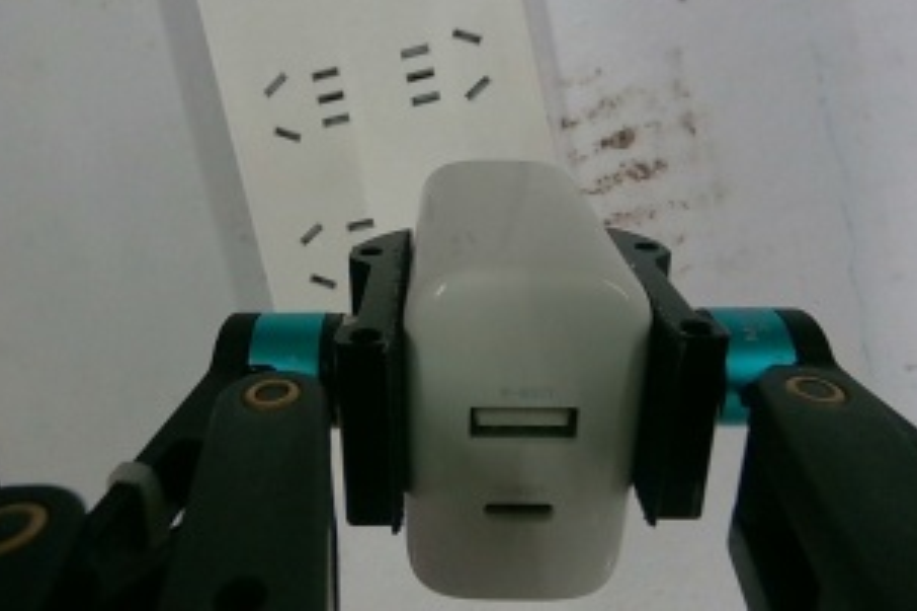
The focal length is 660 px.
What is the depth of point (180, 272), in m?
0.222
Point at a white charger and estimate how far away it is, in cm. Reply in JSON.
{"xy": [526, 384], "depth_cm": 8.0}
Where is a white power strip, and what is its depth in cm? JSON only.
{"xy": [353, 65], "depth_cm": 17.8}
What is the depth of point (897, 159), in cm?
19.2
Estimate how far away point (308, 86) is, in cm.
18.0
